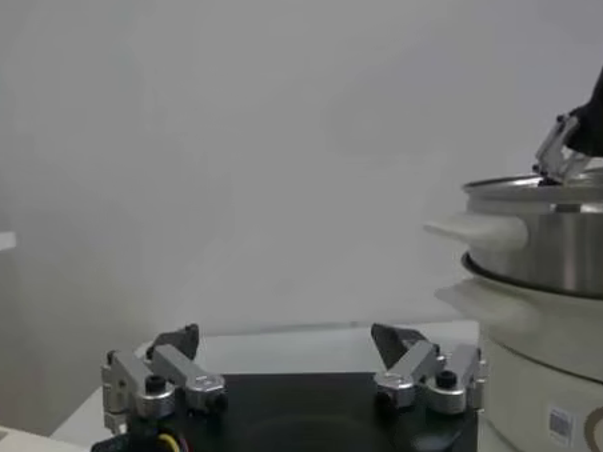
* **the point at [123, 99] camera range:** 65.0 centimeters
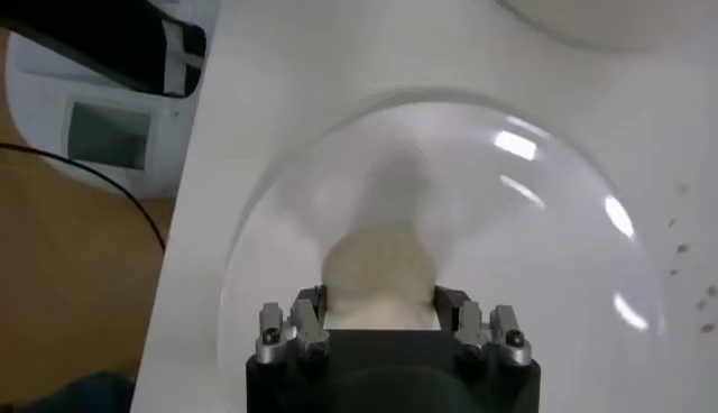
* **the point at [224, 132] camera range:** 28.9 centimeters
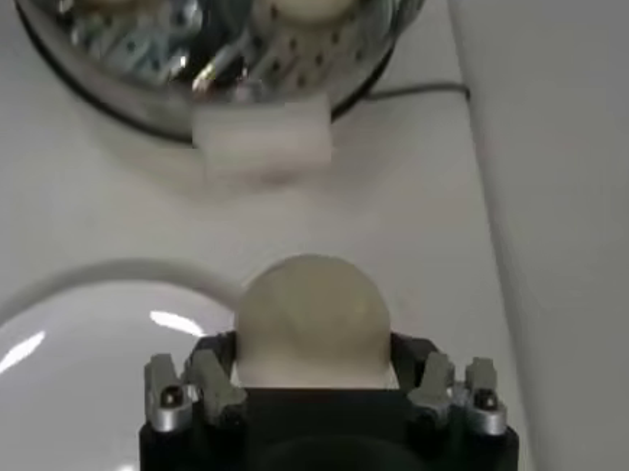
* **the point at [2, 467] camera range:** 36.9 centimeters
